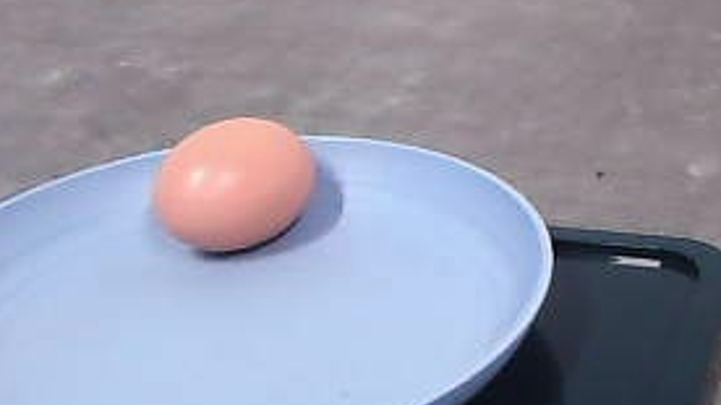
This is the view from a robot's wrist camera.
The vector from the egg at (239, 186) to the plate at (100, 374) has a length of 79 millimeters.
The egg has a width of 54 millimeters.
